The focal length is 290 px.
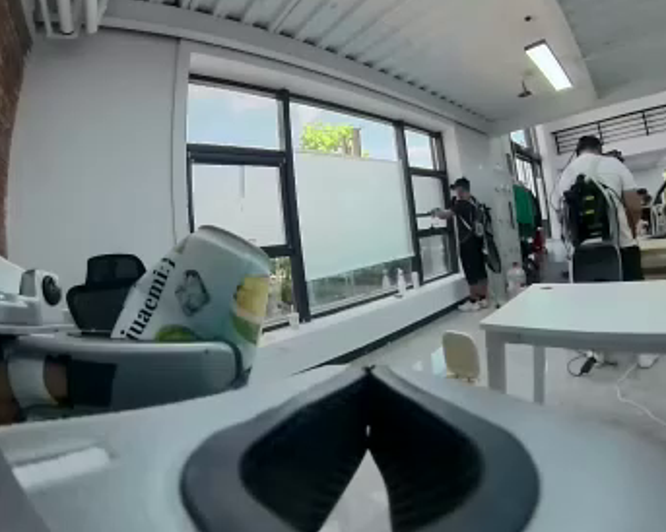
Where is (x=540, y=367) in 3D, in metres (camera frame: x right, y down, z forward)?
(0.963, 0.518, 1.175)

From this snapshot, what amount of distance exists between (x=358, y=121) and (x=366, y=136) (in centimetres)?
20.4

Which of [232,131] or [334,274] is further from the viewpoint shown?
[334,274]

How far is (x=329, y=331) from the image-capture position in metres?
2.506

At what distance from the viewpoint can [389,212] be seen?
3376 mm

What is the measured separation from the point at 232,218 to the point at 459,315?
2736mm

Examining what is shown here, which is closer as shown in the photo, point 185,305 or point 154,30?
point 185,305

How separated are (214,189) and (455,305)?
310.4 centimetres

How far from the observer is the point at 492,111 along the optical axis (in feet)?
12.586

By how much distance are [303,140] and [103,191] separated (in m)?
1.783

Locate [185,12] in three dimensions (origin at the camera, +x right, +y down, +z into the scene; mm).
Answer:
(-1135, -1756, 1556)

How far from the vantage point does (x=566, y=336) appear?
668mm

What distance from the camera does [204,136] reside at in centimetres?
213.5

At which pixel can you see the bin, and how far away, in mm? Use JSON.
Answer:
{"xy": [466, 358], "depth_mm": 1170}

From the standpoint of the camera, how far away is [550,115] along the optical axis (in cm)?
338.0

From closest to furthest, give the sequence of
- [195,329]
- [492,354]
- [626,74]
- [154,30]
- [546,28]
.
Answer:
[195,329] < [492,354] < [154,30] < [546,28] < [626,74]

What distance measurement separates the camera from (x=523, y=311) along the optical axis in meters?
0.900

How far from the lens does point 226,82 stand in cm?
216.1
